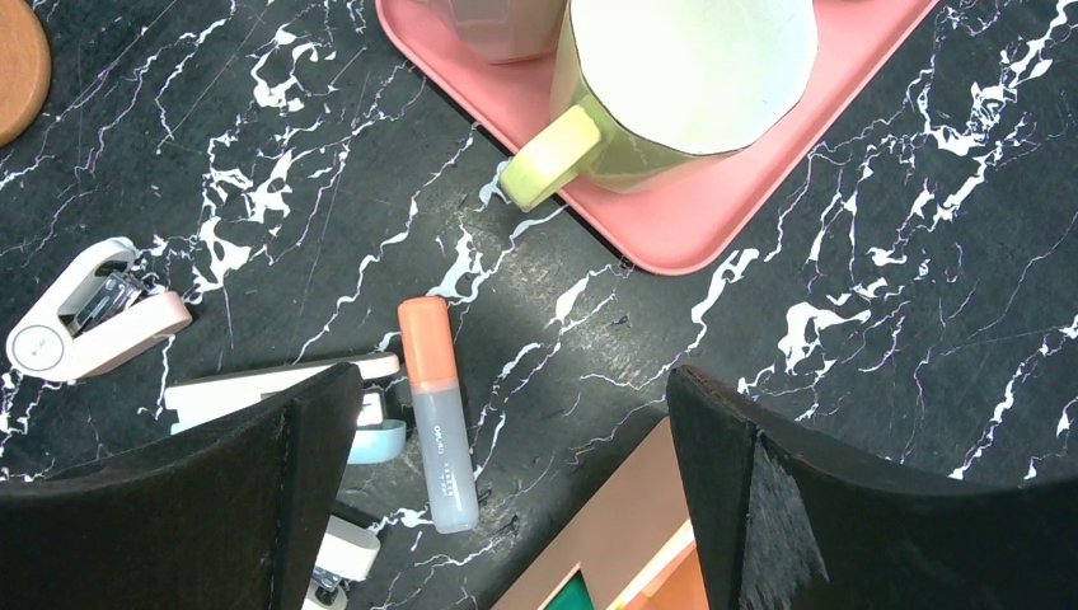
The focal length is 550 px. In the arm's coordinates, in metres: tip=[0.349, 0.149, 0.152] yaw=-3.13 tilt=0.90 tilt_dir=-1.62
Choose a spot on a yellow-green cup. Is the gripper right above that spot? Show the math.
Yellow-green cup: pixel (675, 76)
Spot straight below the gripper: (501, 350)
Gap right in the picture ≈ 0.053 m
Gap up in the picture ≈ 0.091 m
Picture right, in the arm's axes = (cos(yaw), sin(yaw)) = (cos(-3.13), sin(-3.13)) = (-1.000, -0.012)
Picture up, in the arm's axes = (-sin(yaw), cos(yaw)) = (0.012, -1.000)
Move = gap right × picture right + gap up × picture up = 0.053 × (-1.000, -0.012) + 0.091 × (0.012, -1.000) = (-0.052, -0.092) m
Goal = tip + move = (0.349, 0.149) + (-0.052, -0.092) = (0.297, 0.057) m
Length of the move = √((-0.052)² + (-0.092)²) = 0.106 m
Lined up (within 0.02 m)? 0.106 ≥ 0.02, so no
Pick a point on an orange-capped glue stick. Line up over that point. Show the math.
Orange-capped glue stick: pixel (435, 407)
Spot straight below the gripper: (501, 350)
Gap right in the picture ≈ -0.033 m
Gap up in the picture ≈ -0.027 m
Picture right, in the arm's axes = (cos(yaw), sin(yaw)) = (cos(-3.13), sin(-3.13)) = (-1.000, -0.012)
Picture up, in the arm's axes = (-sin(yaw), cos(yaw)) = (0.012, -1.000)
Move = gap right × picture right + gap up × picture up = -0.033 × (-1.000, -0.012) + (-0.027) × (0.012, -1.000) = (0.033, 0.027) m
Goal = tip + move = (0.349, 0.149) + (0.033, 0.027) = (0.382, 0.176) m
Length of the move = √(0.033² + 0.027²) = 0.043 m
Lined up before the move (within 0.02 m)? 0.043 ≥ 0.02, so no
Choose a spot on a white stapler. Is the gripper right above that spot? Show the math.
White stapler: pixel (88, 325)
Spot straight below the gripper: (501, 350)
Gap right in the picture ≈ -0.189 m
Gap up in the picture ≈ 0.014 m
Picture right, in the arm's axes = (cos(yaw), sin(yaw)) = (cos(-3.13), sin(-3.13)) = (-1.000, -0.012)
Picture up, in the arm's axes = (-sin(yaw), cos(yaw)) = (0.012, -1.000)
Move = gap right × picture right + gap up × picture up = -0.189 × (-1.000, -0.012) + 0.014 × (0.012, -1.000) = (0.189, -0.012) m
Goal = tip + move = (0.349, 0.149) + (0.189, -0.012) = (0.538, 0.137) m
Length of the move = √(0.189² + (-0.012)²) = 0.189 m
Lined up (within 0.02 m)? 0.189 ≥ 0.02, so no
